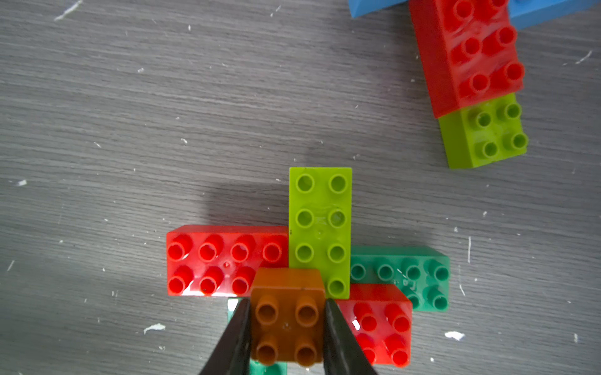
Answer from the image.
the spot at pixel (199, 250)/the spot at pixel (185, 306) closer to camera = the spot at pixel (199, 250)
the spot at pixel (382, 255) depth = 11.9 cm
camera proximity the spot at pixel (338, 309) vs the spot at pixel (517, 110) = the spot at pixel (338, 309)
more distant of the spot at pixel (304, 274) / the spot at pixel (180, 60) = the spot at pixel (180, 60)
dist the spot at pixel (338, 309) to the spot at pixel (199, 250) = 7.2 cm
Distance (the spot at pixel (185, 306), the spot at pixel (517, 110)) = 23.3 cm
